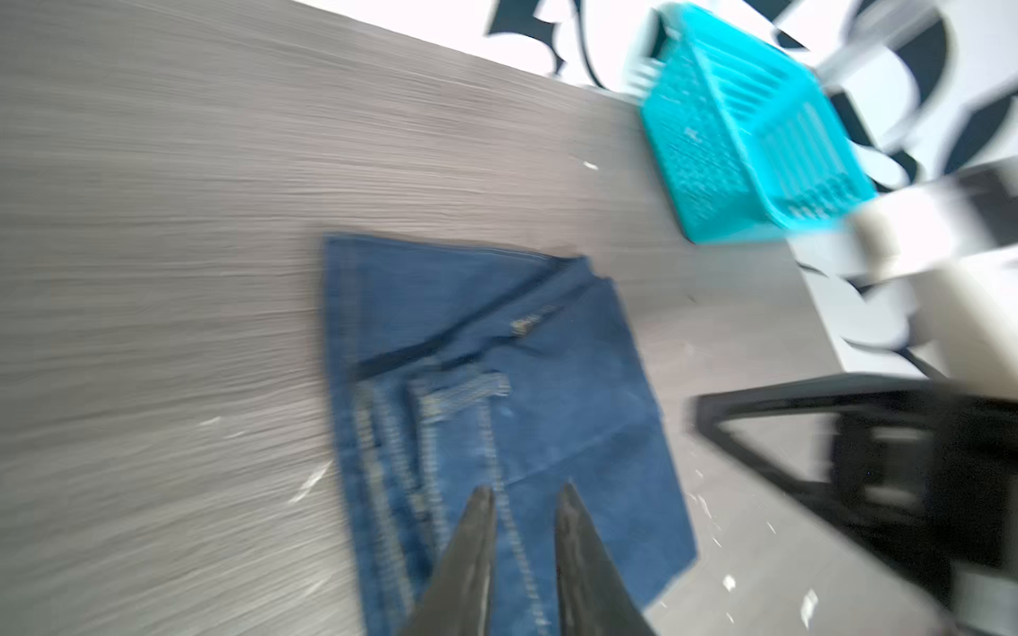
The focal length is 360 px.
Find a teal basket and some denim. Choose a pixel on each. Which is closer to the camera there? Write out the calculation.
Teal basket: at (754, 98), depth ≈ 56.3 cm
Denim: at (489, 382), depth ≈ 23.2 cm
Depths: 23.2 < 56.3
Answer: denim
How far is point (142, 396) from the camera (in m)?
0.169
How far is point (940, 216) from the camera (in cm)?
13.5
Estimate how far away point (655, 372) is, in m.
0.338
